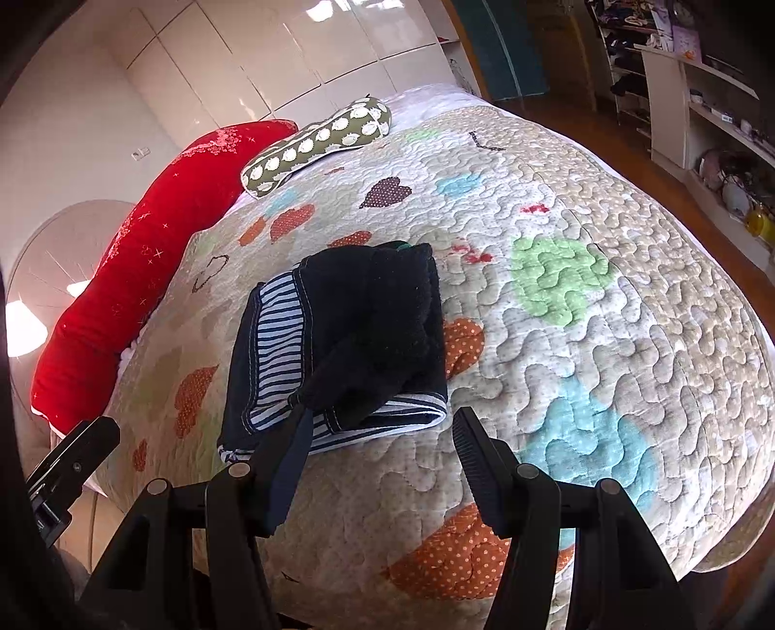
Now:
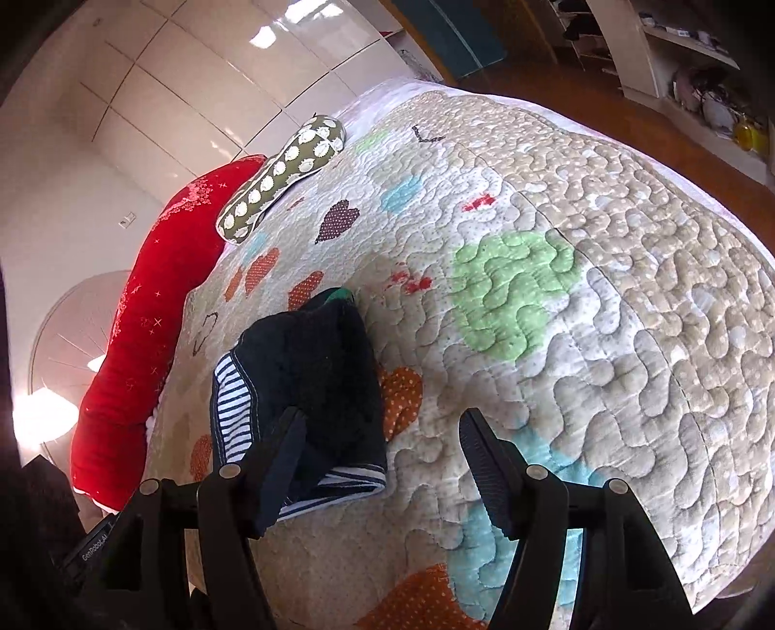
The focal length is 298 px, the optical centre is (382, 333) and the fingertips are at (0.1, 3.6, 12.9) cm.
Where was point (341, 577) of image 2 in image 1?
[378, 516]
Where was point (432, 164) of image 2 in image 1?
[492, 167]
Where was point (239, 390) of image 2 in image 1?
[291, 311]
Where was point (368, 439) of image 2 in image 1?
[436, 371]
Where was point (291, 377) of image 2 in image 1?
[365, 302]
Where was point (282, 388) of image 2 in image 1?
[347, 314]
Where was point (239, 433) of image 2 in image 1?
[283, 353]
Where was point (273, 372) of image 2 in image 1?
[341, 296]
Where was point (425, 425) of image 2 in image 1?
[485, 367]
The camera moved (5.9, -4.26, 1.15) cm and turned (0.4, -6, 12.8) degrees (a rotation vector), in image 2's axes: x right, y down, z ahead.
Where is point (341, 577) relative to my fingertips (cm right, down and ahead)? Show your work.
Match in image 1: (378, 516)
Lens distortion: too large to triangulate
Estimated depth ~ 12.8 cm
Right of the camera ~ -2.3 cm
Down from the camera ~ 14.0 cm
From the fingertips = (right, down, depth) - fingertips = (-2.3, 14.0, 12.8) - (0.1, 3.6, 12.9) = (-2.4, 10.4, -0.1) cm
Between the fingers? no
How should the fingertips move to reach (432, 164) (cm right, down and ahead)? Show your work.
Match in image 1: (492, 167)
Lens distortion: too large to triangulate
Estimated depth ~ 26.5 cm
Right of the camera ~ 5.2 cm
Down from the camera ~ -17.2 cm
From the fingertips = (right, down, depth) - fingertips = (5.2, -17.2, 26.5) - (0.1, 3.6, 12.9) = (5.1, -20.8, 13.6) cm
Between the fingers? no
